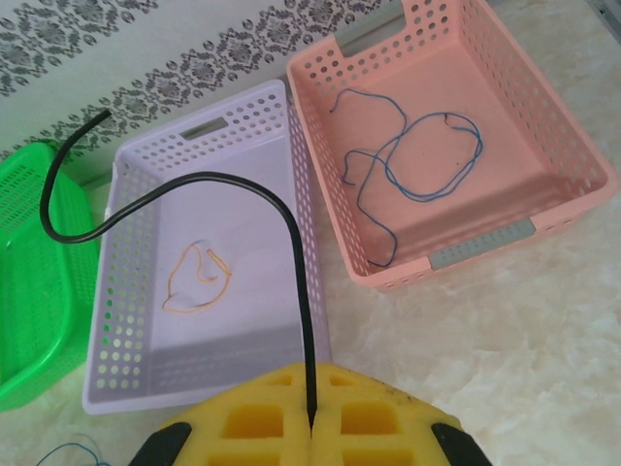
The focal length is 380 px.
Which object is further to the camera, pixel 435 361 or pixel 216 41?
pixel 216 41

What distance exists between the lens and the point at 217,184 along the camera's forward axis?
528 mm

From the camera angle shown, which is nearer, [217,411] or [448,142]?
[217,411]

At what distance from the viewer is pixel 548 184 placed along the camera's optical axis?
1.181ft

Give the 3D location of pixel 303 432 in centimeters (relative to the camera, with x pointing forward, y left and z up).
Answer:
(6.2, 0.1, -3.2)

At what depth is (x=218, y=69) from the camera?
0.528m

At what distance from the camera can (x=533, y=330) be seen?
32.7 cm

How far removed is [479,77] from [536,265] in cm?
22.5

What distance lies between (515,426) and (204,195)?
44.1cm

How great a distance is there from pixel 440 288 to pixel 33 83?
570mm

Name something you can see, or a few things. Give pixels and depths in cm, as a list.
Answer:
- lilac basket (126, 291): 46.3 cm
- pink basket (548, 131): 33.4 cm

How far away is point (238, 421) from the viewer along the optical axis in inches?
2.81

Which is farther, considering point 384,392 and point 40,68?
point 40,68

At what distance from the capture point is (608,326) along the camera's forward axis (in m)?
0.308

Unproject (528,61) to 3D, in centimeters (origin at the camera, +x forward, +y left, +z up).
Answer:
(32.7, -18.9, 15.2)

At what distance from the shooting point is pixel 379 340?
37.4cm

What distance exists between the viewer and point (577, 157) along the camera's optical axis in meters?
0.303

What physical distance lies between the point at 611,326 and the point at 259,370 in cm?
32.4
